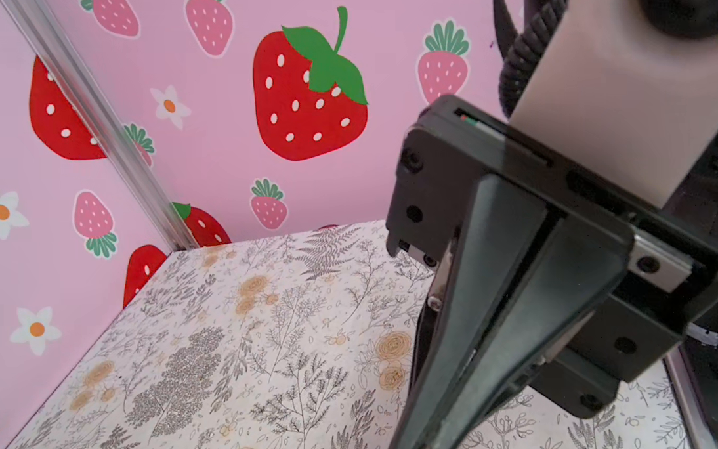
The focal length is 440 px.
is the spot at [60, 227] closer than 1.4 meters to the camera
Reply YES or NO.
YES

From the camera, how far is the spot at [254, 392]?
Measured from the camera, the spot at [254, 392] is 0.464 meters away.

Work out whether the spot at [296, 367] or the spot at [634, 130] is the more distant one.
Of the pair the spot at [296, 367] and the spot at [634, 130], the one farther out is the spot at [296, 367].

i need the depth for the spot at [516, 99]
In this image, the depth of the spot at [516, 99] is roughly 0.145 meters.

Tell me the distance from the viewpoint to the spot at [453, 102].
The z-distance from the camera to the spot at [453, 102] is 0.146 meters.

What's the range from the camera to the spot at [596, 325]?
The spot at [596, 325] is at a depth of 0.133 meters.

I need the actual distance from the spot at [60, 227] to the spot at [453, 102], not the on-screen one.
Between the spot at [60, 227] and the spot at [453, 102], the distance is 0.714 meters.

